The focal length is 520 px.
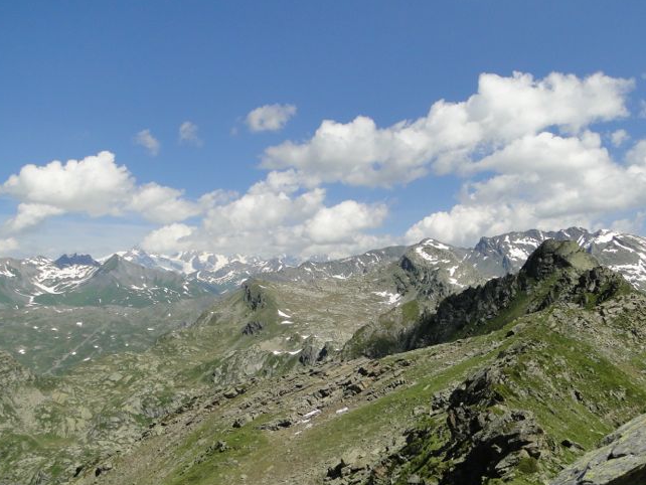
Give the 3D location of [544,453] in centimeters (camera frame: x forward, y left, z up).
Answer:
(3247, -1419, -1349)

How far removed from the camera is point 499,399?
42821mm

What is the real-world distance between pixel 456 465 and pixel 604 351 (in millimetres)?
38121

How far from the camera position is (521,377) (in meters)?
48.0

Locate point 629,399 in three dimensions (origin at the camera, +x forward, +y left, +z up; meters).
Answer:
(53.38, -32.27, -16.60)

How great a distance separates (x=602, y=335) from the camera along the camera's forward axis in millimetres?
68667

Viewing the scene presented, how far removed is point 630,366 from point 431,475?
128ft

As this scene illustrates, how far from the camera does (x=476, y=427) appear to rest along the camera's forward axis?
38893 millimetres

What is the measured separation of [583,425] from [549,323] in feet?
95.8

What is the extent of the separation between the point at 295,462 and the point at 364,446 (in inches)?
526

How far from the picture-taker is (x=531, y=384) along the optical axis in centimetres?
4738

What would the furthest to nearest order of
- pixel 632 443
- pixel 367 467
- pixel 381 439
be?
pixel 381 439 → pixel 367 467 → pixel 632 443

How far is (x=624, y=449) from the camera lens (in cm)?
1806

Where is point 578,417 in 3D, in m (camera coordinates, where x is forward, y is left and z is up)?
(45.27, -22.74, -15.57)

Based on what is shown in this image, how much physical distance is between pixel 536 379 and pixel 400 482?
17.2 meters

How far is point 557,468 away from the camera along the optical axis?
31581mm

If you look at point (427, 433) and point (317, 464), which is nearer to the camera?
point (427, 433)

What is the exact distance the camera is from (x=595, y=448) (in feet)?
74.1

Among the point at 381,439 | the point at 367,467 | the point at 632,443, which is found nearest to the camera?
the point at 632,443

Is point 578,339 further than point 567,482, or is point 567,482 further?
point 578,339

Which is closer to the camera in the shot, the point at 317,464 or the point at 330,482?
the point at 330,482

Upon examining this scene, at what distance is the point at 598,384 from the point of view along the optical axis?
54331 millimetres

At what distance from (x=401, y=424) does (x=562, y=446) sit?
121 feet
